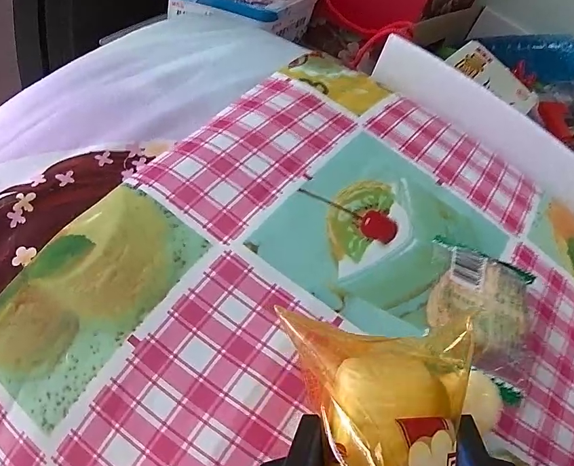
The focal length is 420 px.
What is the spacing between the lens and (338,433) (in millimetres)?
91

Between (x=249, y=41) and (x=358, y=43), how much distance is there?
0.19 m

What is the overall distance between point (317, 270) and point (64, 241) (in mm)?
129

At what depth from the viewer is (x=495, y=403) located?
0.14 meters

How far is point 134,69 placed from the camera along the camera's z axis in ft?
0.91

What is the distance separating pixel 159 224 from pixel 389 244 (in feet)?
0.39

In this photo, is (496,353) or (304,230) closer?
(496,353)

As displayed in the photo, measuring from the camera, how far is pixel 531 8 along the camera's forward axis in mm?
464

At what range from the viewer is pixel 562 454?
0.16m

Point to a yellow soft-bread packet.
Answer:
[385, 452]

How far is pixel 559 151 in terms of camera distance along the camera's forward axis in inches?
10.98

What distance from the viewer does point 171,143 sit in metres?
0.23

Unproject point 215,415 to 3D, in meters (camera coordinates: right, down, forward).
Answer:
(-0.031, 0.070, 0.152)

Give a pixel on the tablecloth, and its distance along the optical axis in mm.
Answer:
(147, 384), 155 mm

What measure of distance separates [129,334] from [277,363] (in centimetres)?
6.6

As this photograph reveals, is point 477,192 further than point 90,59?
No

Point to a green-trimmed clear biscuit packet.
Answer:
(487, 296)

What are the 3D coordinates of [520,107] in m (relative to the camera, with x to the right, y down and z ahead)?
(0.236, -0.147, 0.383)

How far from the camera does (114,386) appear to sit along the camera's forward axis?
0.15 m
